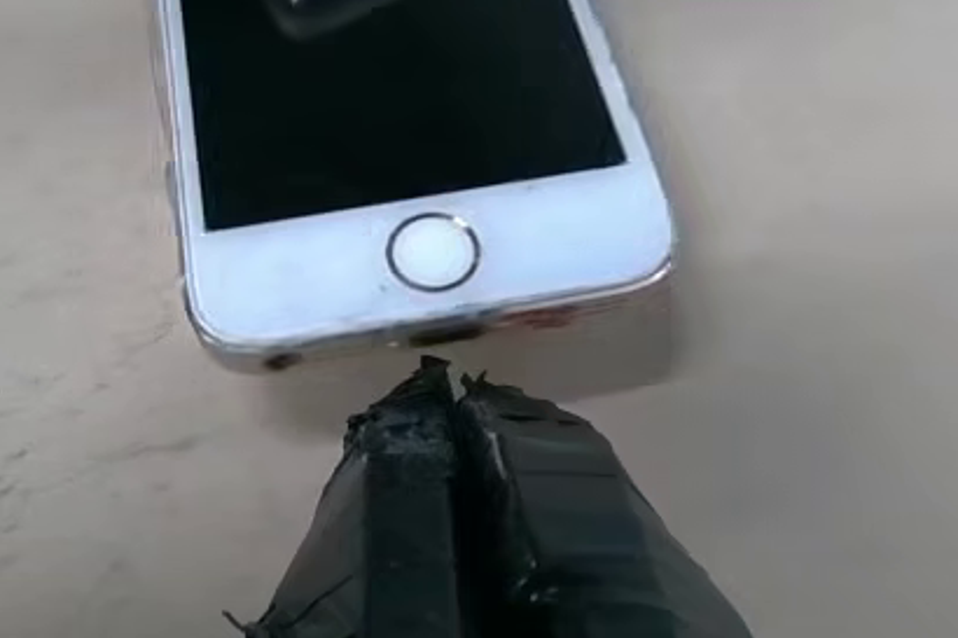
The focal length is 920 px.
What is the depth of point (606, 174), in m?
0.111
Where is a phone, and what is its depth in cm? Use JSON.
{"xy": [410, 162], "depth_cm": 11.2}
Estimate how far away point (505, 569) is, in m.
0.066
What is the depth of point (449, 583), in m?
0.062
